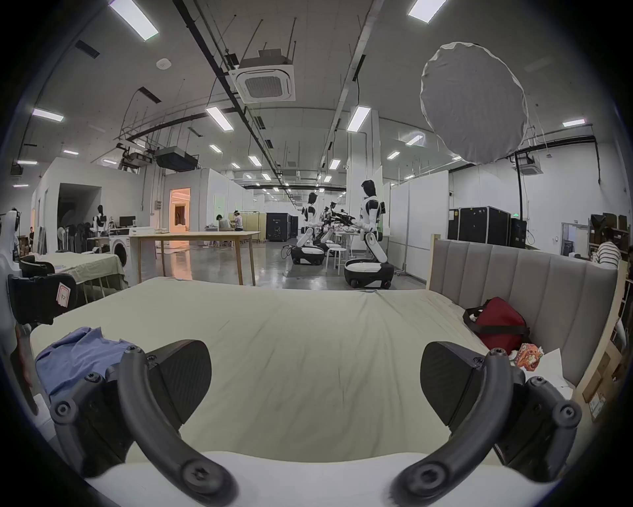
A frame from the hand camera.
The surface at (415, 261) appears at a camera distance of 2.94 metres.
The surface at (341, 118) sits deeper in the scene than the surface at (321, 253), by 1.63 metres.
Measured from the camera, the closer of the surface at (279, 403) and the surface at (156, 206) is the surface at (279, 403).
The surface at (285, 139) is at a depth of 7.16 metres.
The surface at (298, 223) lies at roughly 8.01 metres from the camera.
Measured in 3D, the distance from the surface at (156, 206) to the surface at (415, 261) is 8.64 metres.
